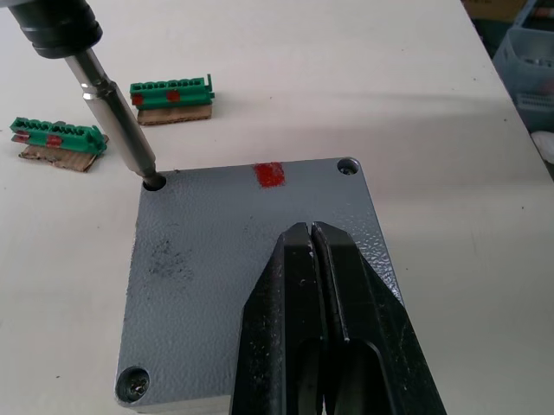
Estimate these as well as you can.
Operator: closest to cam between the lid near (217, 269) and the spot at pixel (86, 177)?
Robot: lid near (217, 269)
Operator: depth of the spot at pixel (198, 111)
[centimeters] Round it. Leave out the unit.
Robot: 21
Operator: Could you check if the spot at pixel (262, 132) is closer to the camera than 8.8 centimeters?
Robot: No.
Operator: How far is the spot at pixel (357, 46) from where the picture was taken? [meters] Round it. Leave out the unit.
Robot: 0.26
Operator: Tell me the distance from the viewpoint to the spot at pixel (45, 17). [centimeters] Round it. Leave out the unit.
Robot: 7
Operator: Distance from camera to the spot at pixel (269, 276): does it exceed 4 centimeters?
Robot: Yes.
